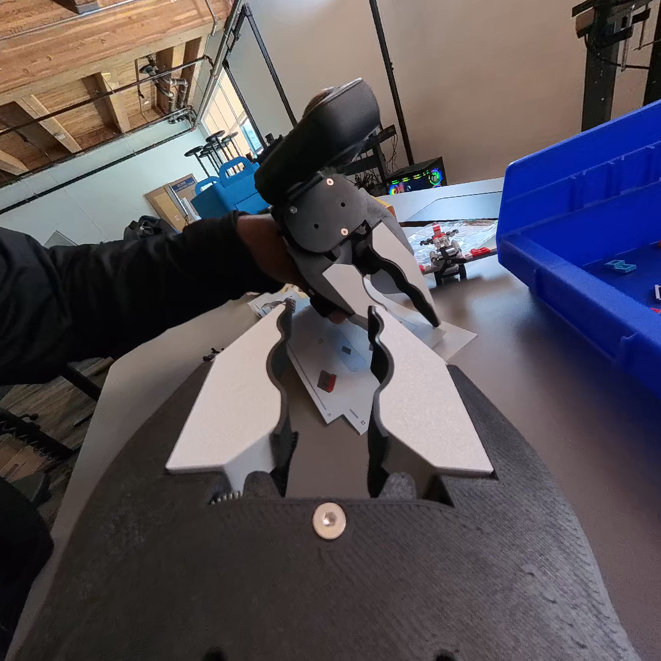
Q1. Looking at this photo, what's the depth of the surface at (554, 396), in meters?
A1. 0.167 m or so.

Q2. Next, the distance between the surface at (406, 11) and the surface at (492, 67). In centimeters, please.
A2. Just about 88.7 cm.

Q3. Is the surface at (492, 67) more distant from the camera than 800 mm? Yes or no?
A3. Yes.

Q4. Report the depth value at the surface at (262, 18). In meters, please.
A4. 3.222 m from the camera.

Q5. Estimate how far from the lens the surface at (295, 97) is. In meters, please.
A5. 3.559 m from the camera.

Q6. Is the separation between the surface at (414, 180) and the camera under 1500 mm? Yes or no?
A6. No.

